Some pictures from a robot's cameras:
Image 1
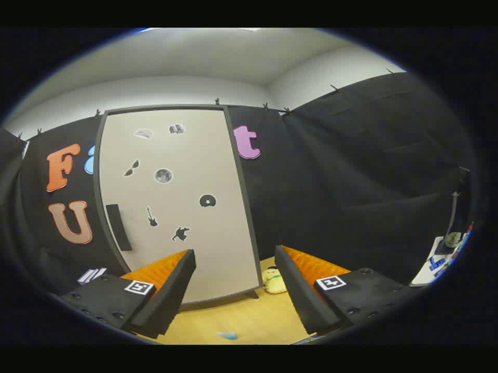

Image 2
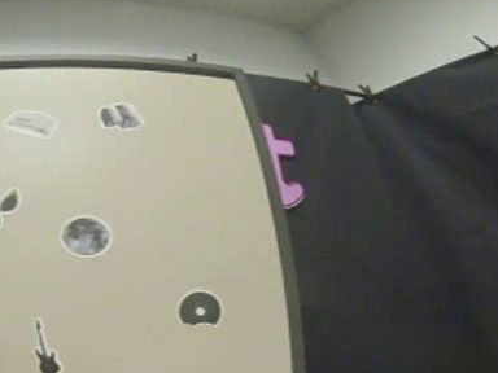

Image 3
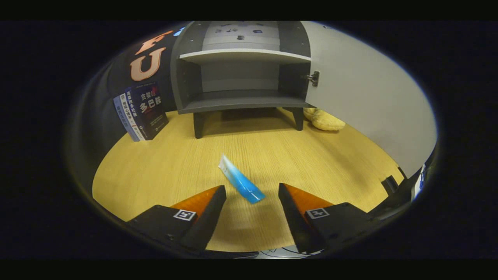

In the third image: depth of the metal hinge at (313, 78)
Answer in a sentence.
It's about 348 millimetres away.

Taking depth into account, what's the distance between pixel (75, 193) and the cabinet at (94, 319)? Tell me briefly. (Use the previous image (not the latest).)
Roughly 134 millimetres in a straight line.

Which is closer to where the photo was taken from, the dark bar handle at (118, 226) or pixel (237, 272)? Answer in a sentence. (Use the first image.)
I'd say the dark bar handle at (118, 226).

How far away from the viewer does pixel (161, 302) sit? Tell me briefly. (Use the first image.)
Roughly 62 millimetres.

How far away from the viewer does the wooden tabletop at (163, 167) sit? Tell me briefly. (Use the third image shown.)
313 millimetres, roughly.

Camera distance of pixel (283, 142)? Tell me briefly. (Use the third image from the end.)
Maybe 1387 millimetres.

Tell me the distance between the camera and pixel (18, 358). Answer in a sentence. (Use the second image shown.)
It's about 288 millimetres away.

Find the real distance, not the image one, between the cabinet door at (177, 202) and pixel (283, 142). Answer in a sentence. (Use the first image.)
It comes to 1204 millimetres.

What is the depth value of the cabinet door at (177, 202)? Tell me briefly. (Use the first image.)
Maybe 388 millimetres.

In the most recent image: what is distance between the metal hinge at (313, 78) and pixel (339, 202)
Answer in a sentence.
I get 443 millimetres.

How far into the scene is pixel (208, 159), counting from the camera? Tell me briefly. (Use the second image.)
Approximately 456 millimetres.

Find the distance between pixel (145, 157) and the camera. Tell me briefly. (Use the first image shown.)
360 millimetres from the camera.

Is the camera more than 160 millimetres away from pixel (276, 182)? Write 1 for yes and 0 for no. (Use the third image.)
1

